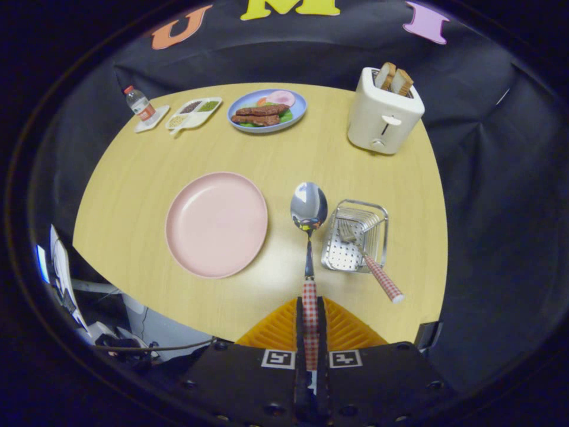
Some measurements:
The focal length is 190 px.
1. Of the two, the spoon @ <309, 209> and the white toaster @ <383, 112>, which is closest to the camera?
The spoon
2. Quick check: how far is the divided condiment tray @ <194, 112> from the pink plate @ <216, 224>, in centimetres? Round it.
41 centimetres
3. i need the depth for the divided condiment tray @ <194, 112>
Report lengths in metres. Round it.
0.45 metres
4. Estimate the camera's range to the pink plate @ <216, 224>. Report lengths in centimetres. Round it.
34 centimetres
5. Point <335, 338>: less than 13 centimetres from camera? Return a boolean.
True
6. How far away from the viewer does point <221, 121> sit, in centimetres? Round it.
45 centimetres
